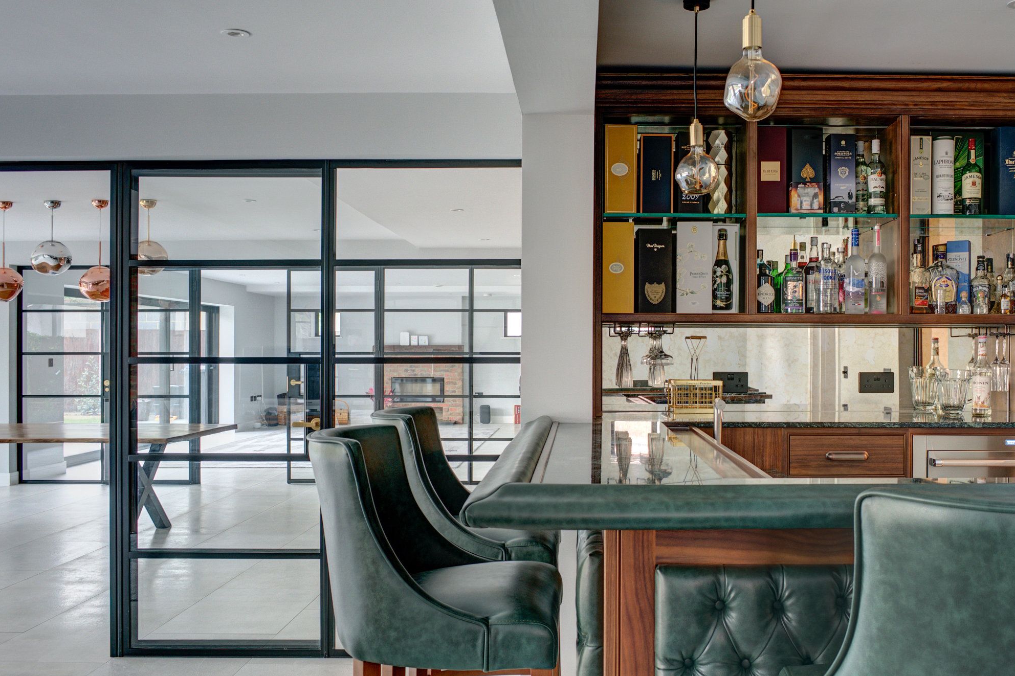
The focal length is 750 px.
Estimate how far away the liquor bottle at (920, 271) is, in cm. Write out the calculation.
Opposite edges: (919, 237), (919, 313)
True size ≈ 35.4 cm
Size in the image = 313 - 237 = 76 px
Depth = focal length * true size / size in the image = 750 * 35.4 / 76 = 349.3 cm
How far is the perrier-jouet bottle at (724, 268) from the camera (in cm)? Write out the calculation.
Opposite edges: (725, 226), (724, 311)
True size ≈ 37.6 cm
Size in the image = sqrt((725 - 724)^2 + (311 - 226)^2) = 85 px
Depth = focal length * true size / size in the image = 750 * 37.6 / 85 = 331.8 cm
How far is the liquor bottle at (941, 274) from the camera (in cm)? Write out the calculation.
Opposite edges: (943, 244), (944, 313)
True size ≈ 31.5 cm
Size in the image = sqrt((944 - 943)^2 + (313 - 244)^2) = 69 px
Depth = focal length * true size / size in the image = 750 * 31.5 / 69 = 342.4 cm
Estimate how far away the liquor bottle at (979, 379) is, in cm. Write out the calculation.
Opposite edges: (981, 330), (981, 417)
True size ≈ 40.4 cm
Size in the image = 417 - 330 = 87 px
Depth = focal length * true size / size in the image = 750 * 40.4 / 87 = 348.3 cm
